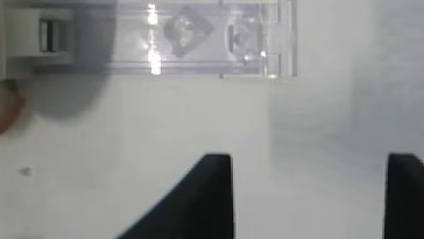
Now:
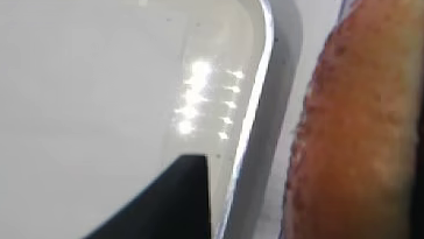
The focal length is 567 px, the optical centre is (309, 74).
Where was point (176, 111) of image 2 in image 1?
out of view
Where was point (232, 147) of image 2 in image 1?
out of view
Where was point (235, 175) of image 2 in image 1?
out of view
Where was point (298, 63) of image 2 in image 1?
out of view
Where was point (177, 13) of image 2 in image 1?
out of view
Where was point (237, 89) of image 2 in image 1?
out of view
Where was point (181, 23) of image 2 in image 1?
out of view
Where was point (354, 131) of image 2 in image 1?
out of view
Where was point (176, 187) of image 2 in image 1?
on the gripper
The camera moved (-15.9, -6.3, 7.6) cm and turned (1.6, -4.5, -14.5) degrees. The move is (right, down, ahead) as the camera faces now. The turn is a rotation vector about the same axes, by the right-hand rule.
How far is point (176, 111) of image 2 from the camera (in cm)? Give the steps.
In image 1: out of view, so can't triangulate
Depth by eye ≈ 21.4 cm
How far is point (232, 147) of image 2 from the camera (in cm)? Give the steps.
In image 1: out of view, so can't triangulate
Depth by eye ≈ 21.3 cm
